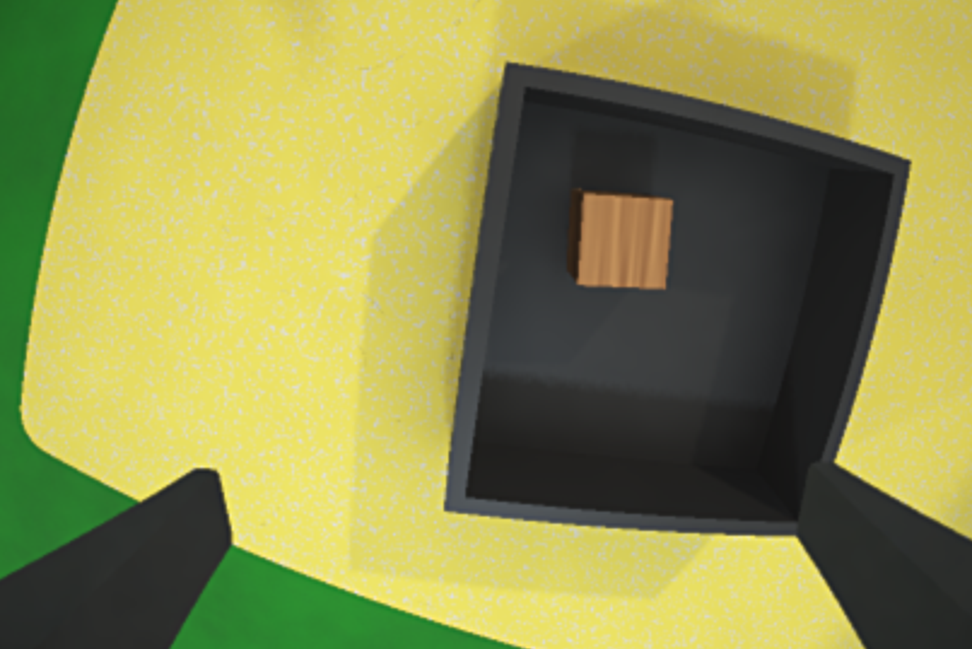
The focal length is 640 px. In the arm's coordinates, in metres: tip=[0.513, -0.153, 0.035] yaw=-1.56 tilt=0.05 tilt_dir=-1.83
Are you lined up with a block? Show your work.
Block: at (618, 240)
Going straight down, the gripper lands at: (496, 320)
Gap right in the image ≈ 0.038 m
Gap up in the image ≈ 0.034 m
Image right, in the arm's axes = (cos(yaw), sin(yaw)) = (cos(-1.56), sin(-1.56)) = (0.011, -1.000)
Image up, in the arm's axes = (-sin(yaw), cos(yaw)) = (1.000, 0.011)
Move = gap right × image right + gap up × image up = 0.038 × (0.011, -1.000) + 0.034 × (1.000, 0.011) = (0.034, -0.038) m
New position = tip + move = (0.513, -0.153) + (0.034, -0.038) = (0.547, -0.191) m
Length of the move = √(0.034² + (-0.038)²) = 0.051 m
Lined up (within 0.02 m)? 0.051 ≥ 0.02, so no
